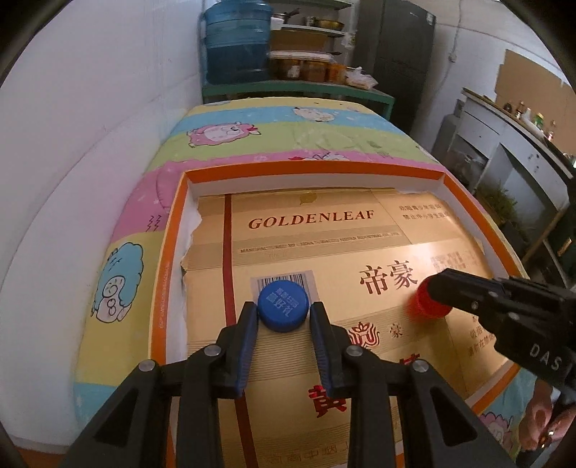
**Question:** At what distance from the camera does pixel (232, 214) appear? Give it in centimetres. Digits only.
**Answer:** 18.4

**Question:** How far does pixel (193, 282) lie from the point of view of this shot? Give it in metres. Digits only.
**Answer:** 0.136

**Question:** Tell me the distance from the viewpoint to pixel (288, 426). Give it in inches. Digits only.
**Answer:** 3.5

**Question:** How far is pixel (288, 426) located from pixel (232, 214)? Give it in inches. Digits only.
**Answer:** 6.4

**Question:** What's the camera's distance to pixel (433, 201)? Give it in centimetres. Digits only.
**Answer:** 22.0

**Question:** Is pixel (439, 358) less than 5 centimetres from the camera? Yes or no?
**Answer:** no

